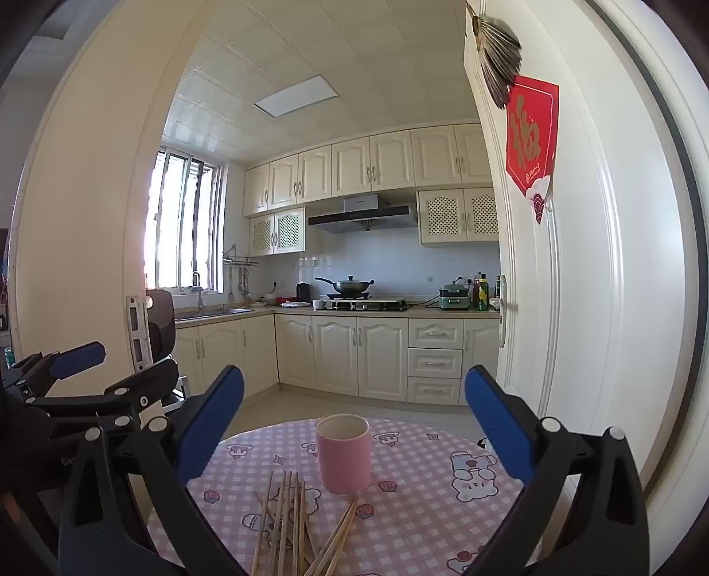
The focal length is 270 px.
Distance of the pink cup at pixel <344, 452> from camera < 0.53 m? True or false?

True.

Which one is closer to the lens, the spot at pixel <458, 68> or the pink checked cloth at pixel <421, 501>, in this image? Reply in plain English.

Depth-wise, of the spot at pixel <458, 68> and the pink checked cloth at pixel <421, 501>, the nearer is the pink checked cloth at pixel <421, 501>.

Quick one: depth of the spot at pixel <480, 242>? Reply in plain English.

The depth at the spot at pixel <480, 242> is 2.04 m.

Depth of the spot at pixel <461, 214> from the viewer? Reply in plain English.

Looking through the camera, the spot at pixel <461, 214> is about 1.99 m away.

